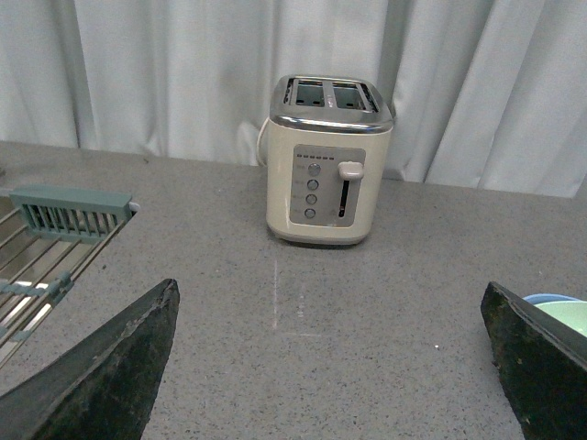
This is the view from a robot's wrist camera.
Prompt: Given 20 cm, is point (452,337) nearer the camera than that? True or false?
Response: False.

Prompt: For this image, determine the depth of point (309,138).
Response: Approx. 41.6 cm.

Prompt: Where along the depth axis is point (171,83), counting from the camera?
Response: Approx. 65.4 cm.

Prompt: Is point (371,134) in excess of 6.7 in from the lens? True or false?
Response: True.

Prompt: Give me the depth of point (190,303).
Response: Approx. 40.9 cm.

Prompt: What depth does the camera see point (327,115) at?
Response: Approx. 42.1 cm.

